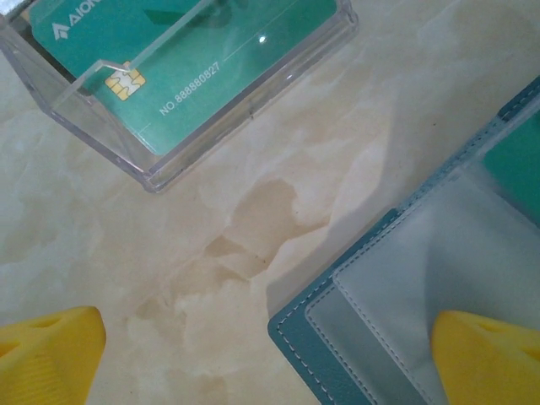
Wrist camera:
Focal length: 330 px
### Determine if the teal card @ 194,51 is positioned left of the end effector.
Yes.

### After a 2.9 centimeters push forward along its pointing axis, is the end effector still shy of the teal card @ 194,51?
Yes.

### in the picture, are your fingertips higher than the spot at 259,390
Yes.

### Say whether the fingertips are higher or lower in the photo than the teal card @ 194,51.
Lower.

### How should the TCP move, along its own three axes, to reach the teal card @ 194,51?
Left 2.4 centimeters, up 7.0 centimeters, forward 5.1 centimeters.

